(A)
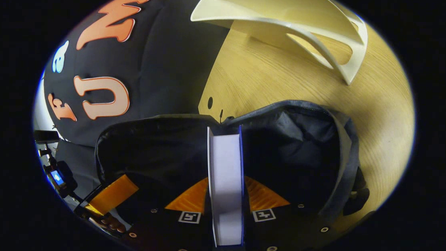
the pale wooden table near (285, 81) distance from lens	0.204 metres
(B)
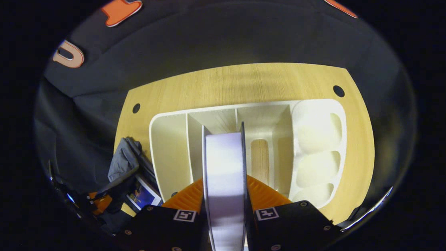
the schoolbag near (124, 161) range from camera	0.351 metres
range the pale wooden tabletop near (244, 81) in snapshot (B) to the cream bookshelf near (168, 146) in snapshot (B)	0.328 metres
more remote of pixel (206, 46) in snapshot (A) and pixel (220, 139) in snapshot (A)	Pixel (206, 46) in snapshot (A)
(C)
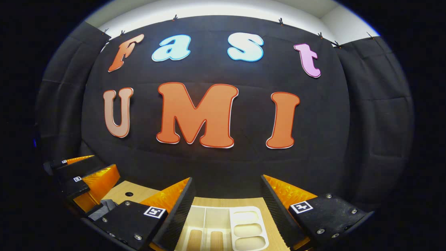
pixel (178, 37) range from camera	0.483 metres
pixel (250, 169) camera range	0.571 metres
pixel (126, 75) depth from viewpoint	0.487 metres
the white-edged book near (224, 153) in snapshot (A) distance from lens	0.114 metres
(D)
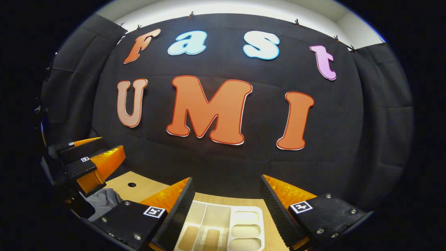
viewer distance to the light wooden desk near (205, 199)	0.572 metres
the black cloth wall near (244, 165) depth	0.552 metres
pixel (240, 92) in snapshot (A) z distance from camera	0.339 metres
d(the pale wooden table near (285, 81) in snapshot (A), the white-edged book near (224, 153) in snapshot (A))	0.189 metres
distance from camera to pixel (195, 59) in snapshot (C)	0.492 metres
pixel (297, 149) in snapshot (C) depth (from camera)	0.560 metres
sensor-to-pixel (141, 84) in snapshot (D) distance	0.525 metres
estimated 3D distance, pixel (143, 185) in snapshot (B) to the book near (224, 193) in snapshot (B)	0.386 metres
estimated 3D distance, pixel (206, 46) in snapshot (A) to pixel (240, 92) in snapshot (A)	0.303 metres
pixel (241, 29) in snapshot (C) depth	0.488 metres
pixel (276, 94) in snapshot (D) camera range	0.488 metres
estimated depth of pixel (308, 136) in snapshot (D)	0.501 metres
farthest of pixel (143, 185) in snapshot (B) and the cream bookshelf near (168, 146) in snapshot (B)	Pixel (143, 185) in snapshot (B)
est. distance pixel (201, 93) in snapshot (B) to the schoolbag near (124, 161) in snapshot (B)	0.409 metres
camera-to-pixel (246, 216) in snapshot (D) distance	0.294 metres
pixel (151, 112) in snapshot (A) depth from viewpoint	0.607 metres
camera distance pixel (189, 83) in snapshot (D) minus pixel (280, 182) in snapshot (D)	0.396 metres
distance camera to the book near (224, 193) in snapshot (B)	0.101 metres
